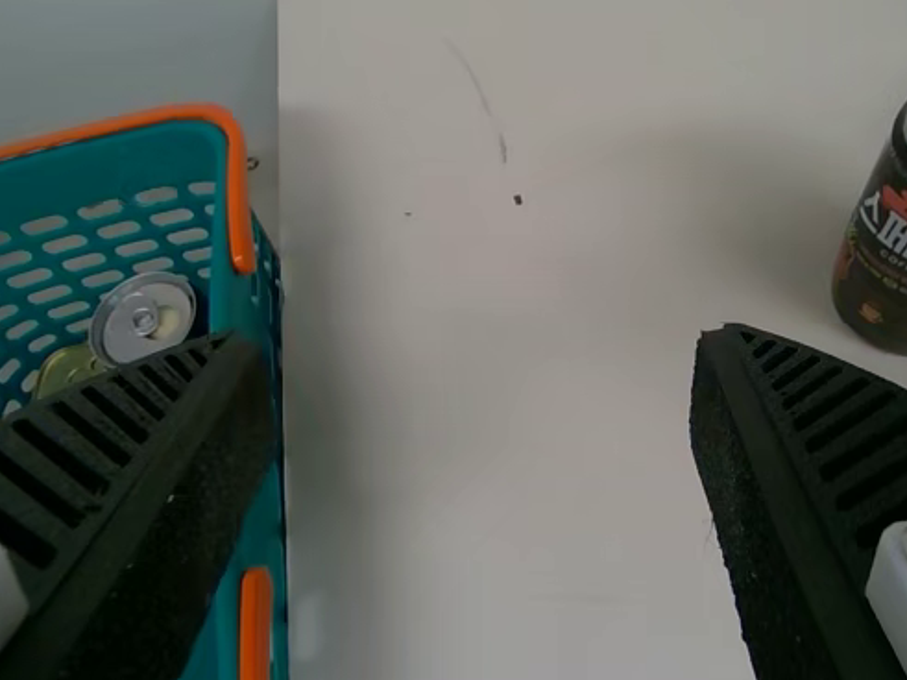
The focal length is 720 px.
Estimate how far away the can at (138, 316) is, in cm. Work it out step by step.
Actual span: about 5.5 cm
Edge pixels: (90, 336), (194, 294)
Span in the image = sqrt((194 - 90)^2 + (336 - 294)^2) = 112 px
Depth = focal length * actual span / span in the image = 720 * 5.5 / 112 = 35.4 cm
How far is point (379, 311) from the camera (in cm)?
35.8
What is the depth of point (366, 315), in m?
0.36
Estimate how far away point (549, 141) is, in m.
0.40
